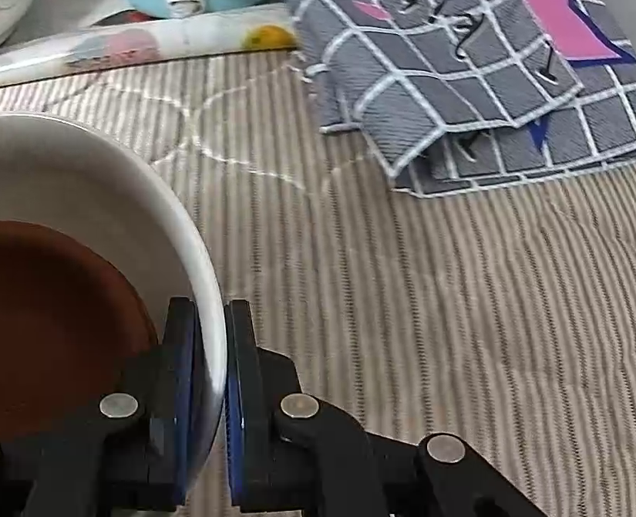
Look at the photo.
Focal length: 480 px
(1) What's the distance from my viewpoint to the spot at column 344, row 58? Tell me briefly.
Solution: In this image, the depth of the spot at column 344, row 58 is roughly 10.2 in.
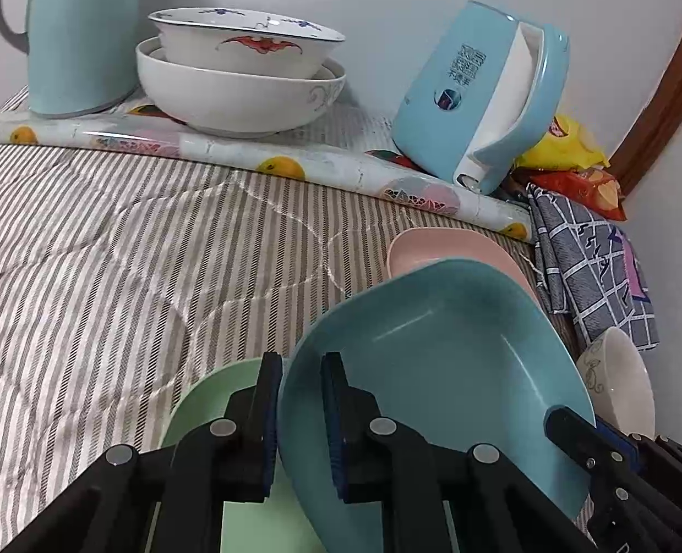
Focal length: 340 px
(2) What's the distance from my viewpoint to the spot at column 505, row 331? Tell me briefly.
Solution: In this image, the depth of the spot at column 505, row 331 is roughly 6.4 in.
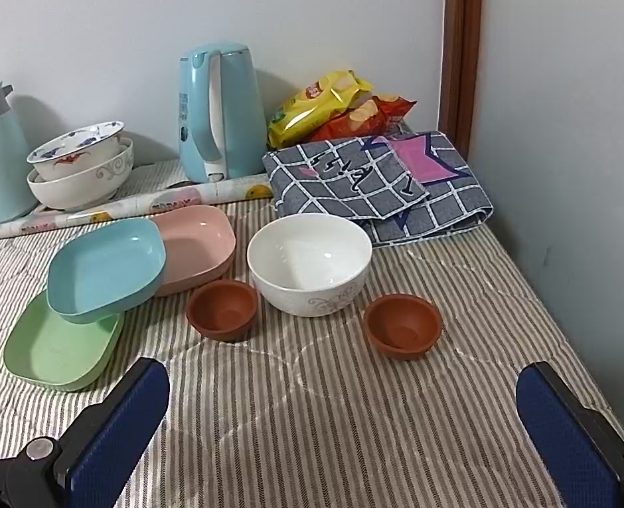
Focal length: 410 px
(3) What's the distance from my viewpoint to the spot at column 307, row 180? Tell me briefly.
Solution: In this image, the depth of the spot at column 307, row 180 is roughly 20.3 in.
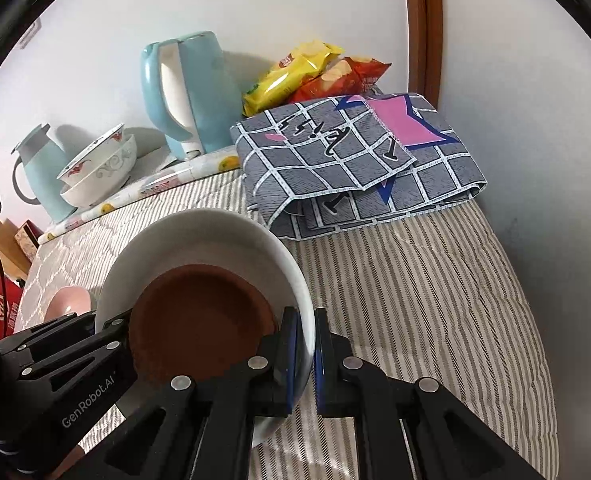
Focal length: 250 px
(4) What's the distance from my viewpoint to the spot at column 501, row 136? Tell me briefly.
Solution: In this image, the depth of the spot at column 501, row 136 is roughly 10.2 in.
